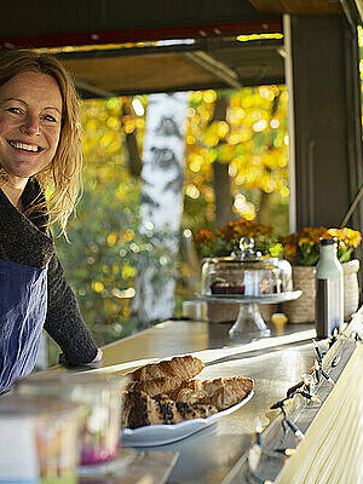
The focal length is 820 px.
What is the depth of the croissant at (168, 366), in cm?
157.0
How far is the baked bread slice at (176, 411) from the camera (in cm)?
129.6
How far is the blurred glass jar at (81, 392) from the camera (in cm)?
80.7
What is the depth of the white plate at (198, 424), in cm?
128.0
